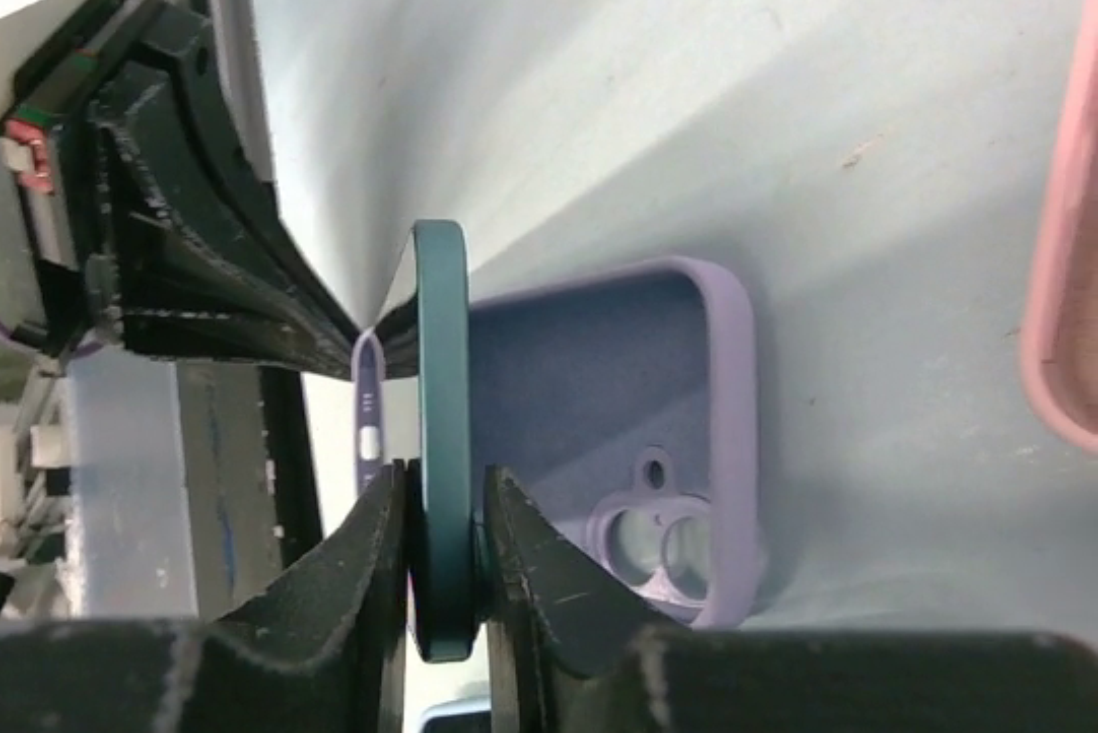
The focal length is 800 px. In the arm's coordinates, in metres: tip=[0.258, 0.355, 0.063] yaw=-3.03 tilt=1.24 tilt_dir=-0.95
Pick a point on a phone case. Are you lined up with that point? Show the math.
Phone case: pixel (601, 372)
Spot straight below the gripper: (637, 471)
Offset right in the image ~ -0.010 m
Offset up in the image ~ 0.022 m
Image right, in the arm's axes = (cos(yaw), sin(yaw)) = (cos(-3.03), sin(-3.03)) = (-0.994, -0.111)
Image up, in the arm's axes = (-sin(yaw), cos(yaw)) = (0.111, -0.994)
Move = offset right * image right + offset up * image up = -0.010 * (-0.994, -0.111) + 0.022 * (0.111, -0.994) = (0.012, -0.021) m
Target = tip + move = (0.258, 0.355) + (0.012, -0.021) = (0.270, 0.334) m
Distance to move = sqrt(0.012**2 + (-0.021)**2) = 0.024 m
Lined up (within 0.02 m)? 0.024 >= 0.02, so no
